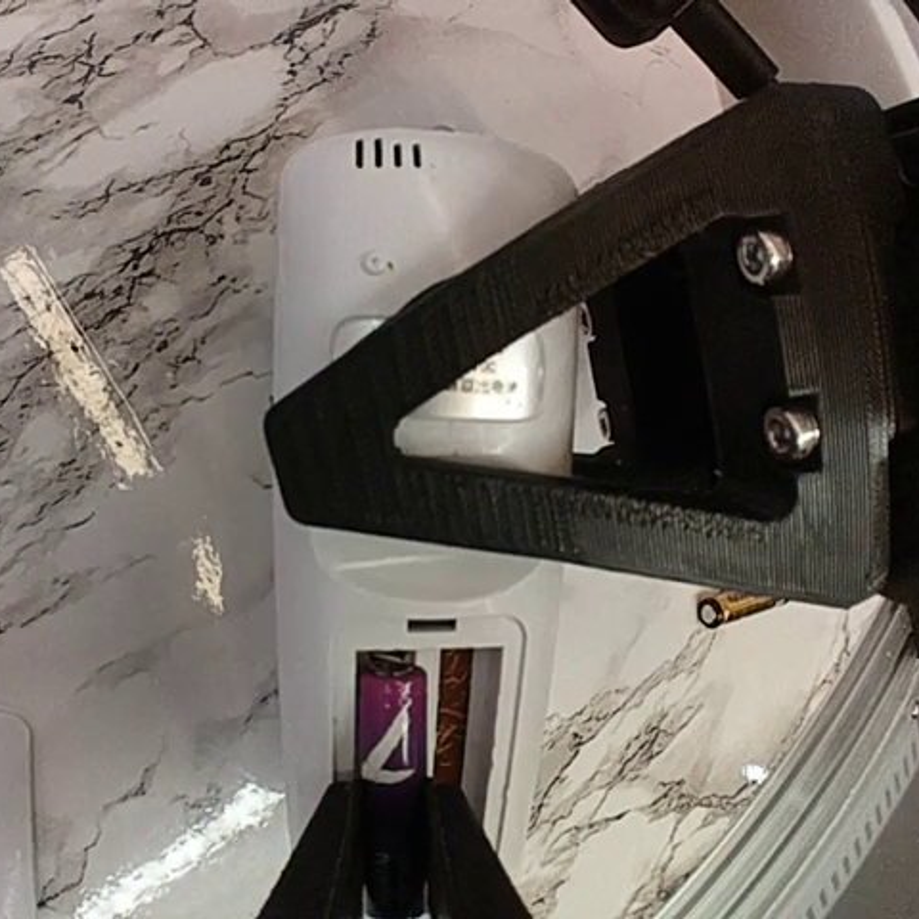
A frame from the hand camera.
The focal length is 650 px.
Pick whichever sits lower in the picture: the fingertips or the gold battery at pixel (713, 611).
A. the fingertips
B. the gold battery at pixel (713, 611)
A
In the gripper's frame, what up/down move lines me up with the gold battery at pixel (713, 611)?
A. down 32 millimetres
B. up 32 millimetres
A
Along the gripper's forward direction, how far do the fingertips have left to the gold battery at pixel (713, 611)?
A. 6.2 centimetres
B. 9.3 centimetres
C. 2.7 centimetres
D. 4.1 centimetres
B
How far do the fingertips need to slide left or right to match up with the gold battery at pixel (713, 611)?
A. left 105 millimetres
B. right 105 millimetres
B
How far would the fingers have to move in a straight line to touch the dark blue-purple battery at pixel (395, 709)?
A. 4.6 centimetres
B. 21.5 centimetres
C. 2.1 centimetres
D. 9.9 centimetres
C
